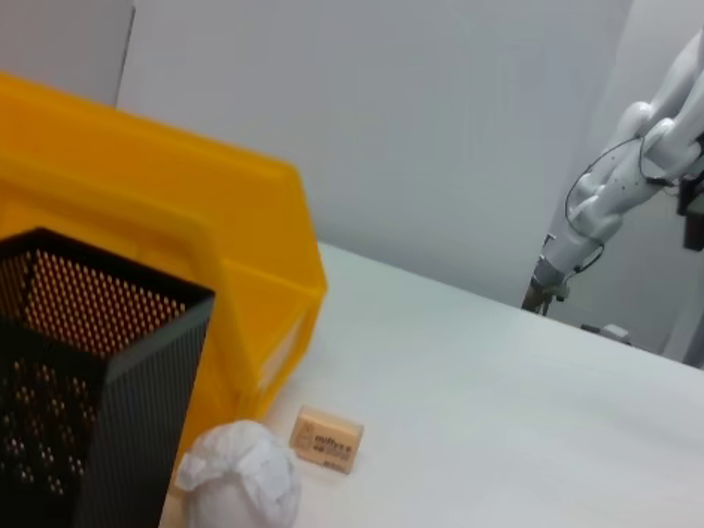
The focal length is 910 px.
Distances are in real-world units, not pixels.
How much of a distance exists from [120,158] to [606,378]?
376 millimetres

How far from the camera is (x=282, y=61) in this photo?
77.4 cm

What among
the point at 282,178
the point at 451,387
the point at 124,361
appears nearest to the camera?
the point at 124,361

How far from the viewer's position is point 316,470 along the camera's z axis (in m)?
0.430

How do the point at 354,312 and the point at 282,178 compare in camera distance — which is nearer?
the point at 282,178

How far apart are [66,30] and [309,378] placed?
350 millimetres

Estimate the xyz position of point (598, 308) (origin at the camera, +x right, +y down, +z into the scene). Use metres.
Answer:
(0.695, 0.123, 2.605)

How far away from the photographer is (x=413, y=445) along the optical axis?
480 millimetres

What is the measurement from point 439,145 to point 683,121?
1.169 m

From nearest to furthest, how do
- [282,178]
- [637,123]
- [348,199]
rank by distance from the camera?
[282,178] → [348,199] → [637,123]

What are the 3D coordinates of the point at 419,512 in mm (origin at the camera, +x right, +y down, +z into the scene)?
(31, 113, 422)

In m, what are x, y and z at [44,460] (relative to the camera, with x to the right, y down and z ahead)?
(-0.086, 0.055, 0.255)

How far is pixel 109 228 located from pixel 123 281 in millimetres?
51

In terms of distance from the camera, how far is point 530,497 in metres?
0.463

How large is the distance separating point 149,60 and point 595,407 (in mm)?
471

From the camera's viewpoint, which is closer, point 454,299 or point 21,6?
point 21,6

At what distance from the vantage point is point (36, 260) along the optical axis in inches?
12.81

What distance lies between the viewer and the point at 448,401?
0.542 metres

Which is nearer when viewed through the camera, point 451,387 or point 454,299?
point 451,387

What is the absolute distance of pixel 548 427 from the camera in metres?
0.550

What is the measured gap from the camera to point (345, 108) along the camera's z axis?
2.557 ft

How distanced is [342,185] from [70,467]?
565 millimetres

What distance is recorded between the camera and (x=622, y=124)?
85.36 inches
